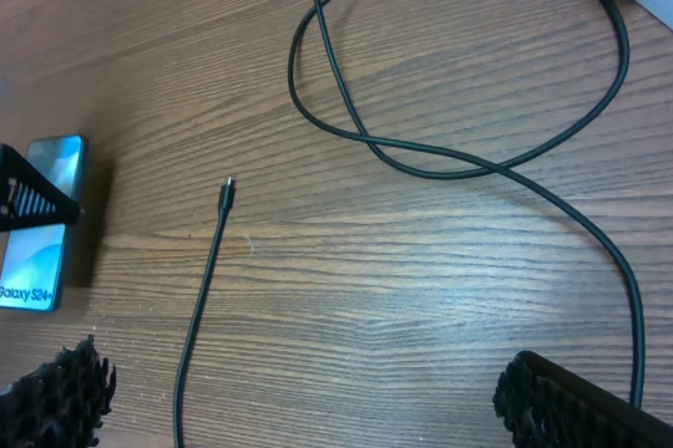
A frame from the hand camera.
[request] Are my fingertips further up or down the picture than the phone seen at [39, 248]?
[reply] The fingertips are further down in the picture.
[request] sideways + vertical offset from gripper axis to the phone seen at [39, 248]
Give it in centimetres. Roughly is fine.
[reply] It's 24 centimetres to the left and 9 centimetres down.
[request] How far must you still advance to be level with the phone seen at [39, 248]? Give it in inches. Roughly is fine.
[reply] Estimated 9 inches.
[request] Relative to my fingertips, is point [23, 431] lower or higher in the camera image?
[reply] In the camera image, point [23, 431] appears lower than the fingertips.
